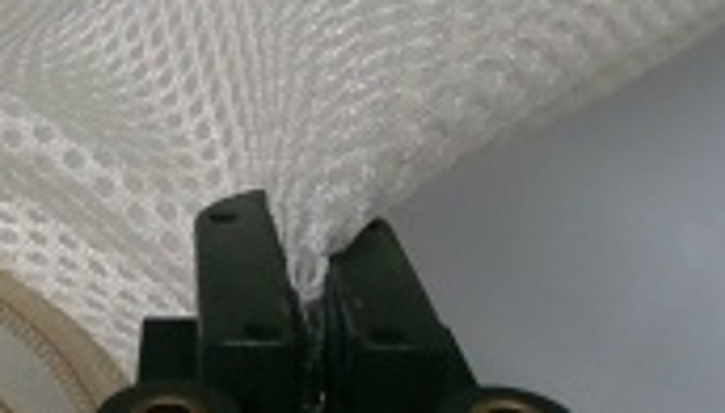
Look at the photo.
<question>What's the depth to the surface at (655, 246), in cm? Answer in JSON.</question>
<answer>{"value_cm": 19.8}</answer>
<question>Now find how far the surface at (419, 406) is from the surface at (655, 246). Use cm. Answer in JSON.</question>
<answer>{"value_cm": 13.0}</answer>
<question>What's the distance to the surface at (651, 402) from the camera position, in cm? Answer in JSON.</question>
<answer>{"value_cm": 18.1}</answer>
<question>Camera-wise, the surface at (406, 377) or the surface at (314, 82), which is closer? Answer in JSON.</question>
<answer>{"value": "surface at (406, 377)"}</answer>
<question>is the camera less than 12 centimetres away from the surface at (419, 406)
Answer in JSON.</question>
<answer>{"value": true}</answer>
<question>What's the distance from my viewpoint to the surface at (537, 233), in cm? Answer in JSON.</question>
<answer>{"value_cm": 19.9}</answer>
